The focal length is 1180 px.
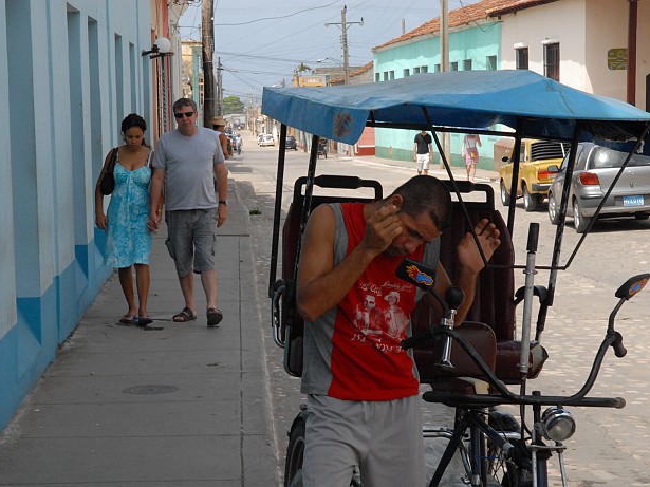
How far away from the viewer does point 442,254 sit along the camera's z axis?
5781mm

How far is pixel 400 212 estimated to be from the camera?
3.86 m

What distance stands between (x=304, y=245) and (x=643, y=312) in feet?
25.9

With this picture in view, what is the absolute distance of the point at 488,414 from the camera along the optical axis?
455cm

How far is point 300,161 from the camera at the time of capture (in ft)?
195

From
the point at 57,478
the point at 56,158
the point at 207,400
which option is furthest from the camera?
the point at 56,158

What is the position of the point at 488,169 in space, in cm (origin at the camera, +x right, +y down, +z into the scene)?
(559, -253, 4033)

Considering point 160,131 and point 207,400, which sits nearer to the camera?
point 207,400

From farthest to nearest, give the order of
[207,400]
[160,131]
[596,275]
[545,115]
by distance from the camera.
[160,131]
[596,275]
[207,400]
[545,115]

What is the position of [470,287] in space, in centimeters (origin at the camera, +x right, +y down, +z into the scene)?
(55, 17, 445)

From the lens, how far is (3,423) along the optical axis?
6709 mm

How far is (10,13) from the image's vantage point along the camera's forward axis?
26.2ft

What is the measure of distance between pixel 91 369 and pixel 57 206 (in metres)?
1.36

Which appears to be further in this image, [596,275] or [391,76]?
[391,76]

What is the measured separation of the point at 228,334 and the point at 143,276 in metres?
0.87

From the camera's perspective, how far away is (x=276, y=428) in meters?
7.05

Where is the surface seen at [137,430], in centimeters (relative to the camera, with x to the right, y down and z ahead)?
(-108, 108, 682)

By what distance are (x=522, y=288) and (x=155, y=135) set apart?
20147 millimetres

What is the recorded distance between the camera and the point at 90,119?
1157 cm

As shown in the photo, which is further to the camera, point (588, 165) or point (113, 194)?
point (588, 165)

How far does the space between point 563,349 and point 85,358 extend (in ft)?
12.6

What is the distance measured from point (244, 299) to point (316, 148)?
6.24 metres

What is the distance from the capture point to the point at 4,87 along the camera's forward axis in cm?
698
